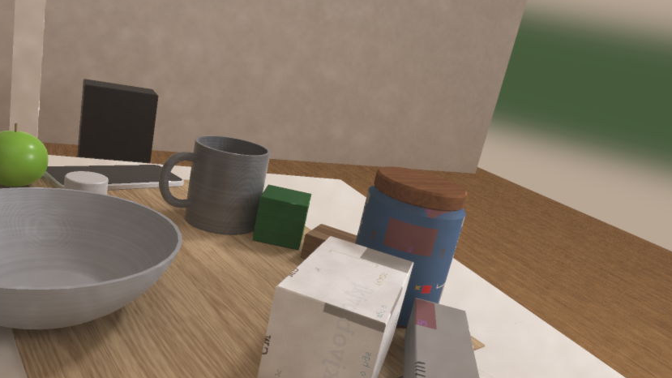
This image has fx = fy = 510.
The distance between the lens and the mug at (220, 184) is 0.553 meters.
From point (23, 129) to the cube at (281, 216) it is 1.286 meters.
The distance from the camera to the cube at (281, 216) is 0.562 meters.
